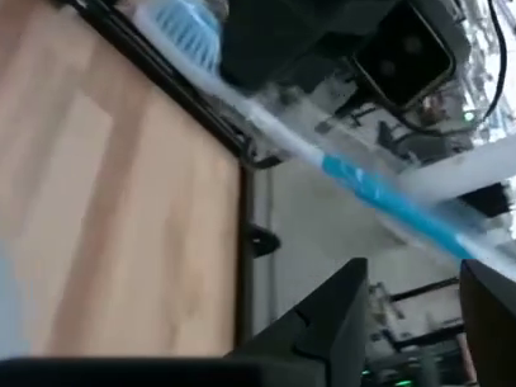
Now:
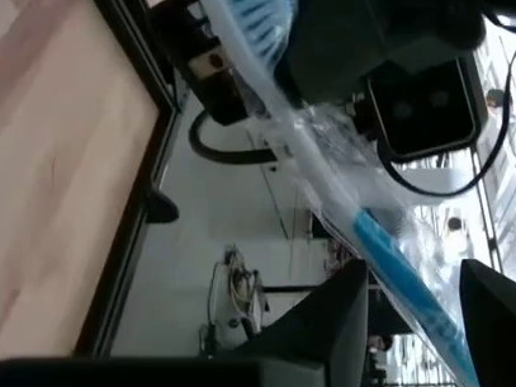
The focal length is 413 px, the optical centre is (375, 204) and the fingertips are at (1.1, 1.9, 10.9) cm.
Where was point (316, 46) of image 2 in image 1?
[249, 47]
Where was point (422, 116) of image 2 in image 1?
[404, 65]
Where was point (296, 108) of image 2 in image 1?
[247, 96]
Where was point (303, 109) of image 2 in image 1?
[254, 95]
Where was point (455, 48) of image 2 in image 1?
[382, 0]
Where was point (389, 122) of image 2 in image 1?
[382, 83]
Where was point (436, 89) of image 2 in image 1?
[405, 38]
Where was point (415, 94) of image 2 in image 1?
[390, 50]
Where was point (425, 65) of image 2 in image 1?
[374, 22]
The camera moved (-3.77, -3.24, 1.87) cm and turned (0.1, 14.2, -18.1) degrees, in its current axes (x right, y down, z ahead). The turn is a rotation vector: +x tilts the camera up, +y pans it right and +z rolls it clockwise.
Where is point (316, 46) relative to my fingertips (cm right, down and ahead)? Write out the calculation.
In image 1: (249, 47)
Lens distortion: small
Corrected for the turn = (249, 47) rotated by (-0.1, -14.2, 18.1) degrees = (191, -19)
Shift in x = 191 - 316 = -125 px
Pixels from centre = 191 - 375 = -184 px
Depth = (focal length * move right - pixels from centre * move ahead) / shift = (413 * (-3.77) - (-184) * 1.87) / (-125) = (-1557.01 - (-344.08)) / (-125) = -1212.93 / (-125) = 9.7 cm
Right of the camera = (x - centre x) * depth / focal length = (316 - 375) * 9.7 / 413 = -1.4 cm
Down from the camera = (y - centre y) * depth / focal length = (46 - 204) * 9.7 / 413 = -3.7 cm
Offset = (right, down, depth) - fingertips = (-1.4, -3.7, 9.7) - (1.1, 1.9, 10.9) = (-2.5, -5.6, -1.2) cm
Between the fingers? no
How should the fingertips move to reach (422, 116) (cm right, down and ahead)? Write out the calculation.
In image 1: (404, 65)
Lens distortion: small
Corrected for the turn = (404, 65) rotated by (-0.1, -14.2, 18.1) degrees = (345, 66)
Shift in x = 345 - 422 = -77 px
Pixels from centre = 345 - 375 = -30 px
Depth = (focal length * move right - pixels from centre * move ahead) / shift = (413 * (-3.77) - (-30) * 1.87) / (-77) = (-1557.01 - (-56.1)) / (-77) = -1500.91 / (-77) = 19.5 cm
Right of the camera = (x - centre x) * depth / focal length = (422 - 375) * 19.5 / 413 = 2.2 cm
Down from the camera = (y - centre y) * depth / focal length = (116 - 204) * 19.5 / 413 = -4.2 cm
Offset = (right, down, depth) - fingertips = (2.2, -4.2, 19.5) - (1.1, 1.9, 10.9) = (1.1, -6.1, 8.6) cm
Between the fingers? no
